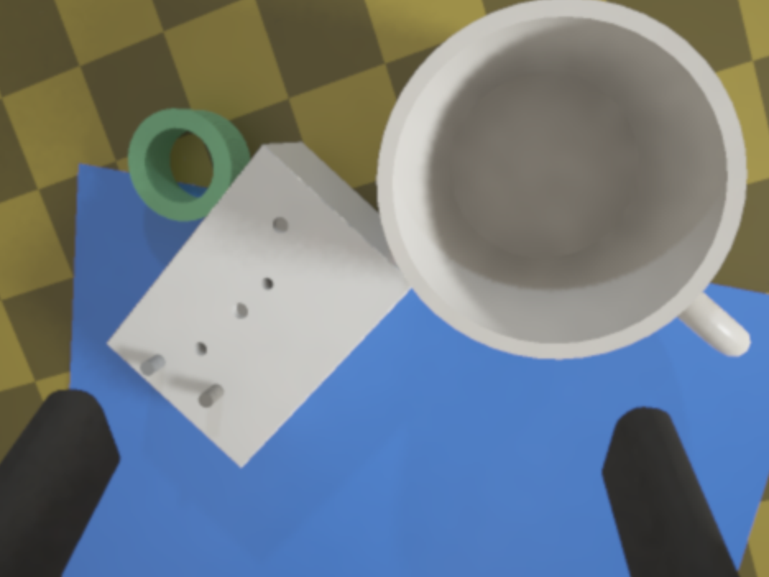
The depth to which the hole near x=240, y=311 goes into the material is 0.4 cm.
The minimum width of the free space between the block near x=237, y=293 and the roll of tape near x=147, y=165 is 0.6 cm.
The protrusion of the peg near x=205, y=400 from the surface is 0.9 cm.
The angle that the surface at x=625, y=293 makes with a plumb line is 4°.
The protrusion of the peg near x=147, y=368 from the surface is 0.8 cm.
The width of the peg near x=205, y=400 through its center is 0.6 cm.
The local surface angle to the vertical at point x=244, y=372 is 90°.
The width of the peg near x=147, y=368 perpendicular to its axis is 0.6 cm.
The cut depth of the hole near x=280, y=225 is 0.4 cm.
